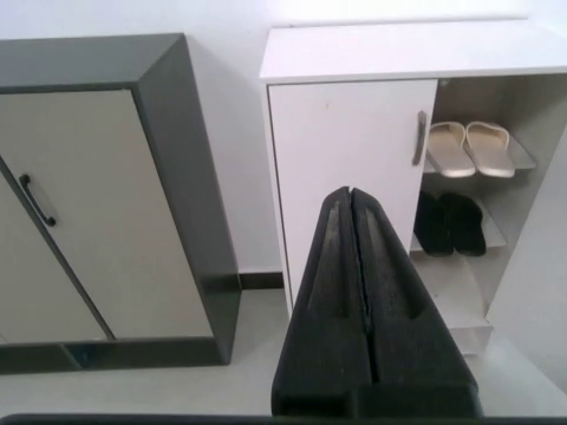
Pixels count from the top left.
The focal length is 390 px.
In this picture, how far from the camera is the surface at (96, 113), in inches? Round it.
It's roughly 23 inches from the lens.

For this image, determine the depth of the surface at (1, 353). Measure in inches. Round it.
The depth is 41 inches.

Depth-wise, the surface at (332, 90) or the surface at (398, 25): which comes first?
The surface at (332, 90).

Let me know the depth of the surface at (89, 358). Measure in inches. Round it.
Its depth is about 41 inches.

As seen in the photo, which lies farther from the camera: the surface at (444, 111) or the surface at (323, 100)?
The surface at (444, 111) lies farther out.

